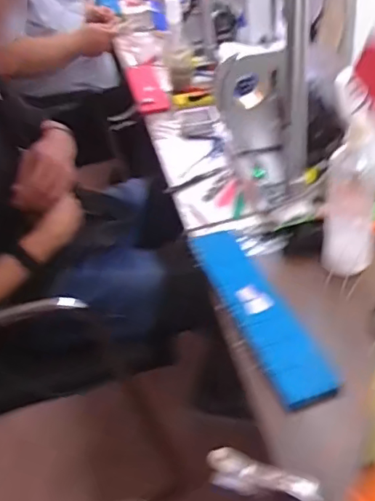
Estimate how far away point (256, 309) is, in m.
0.720
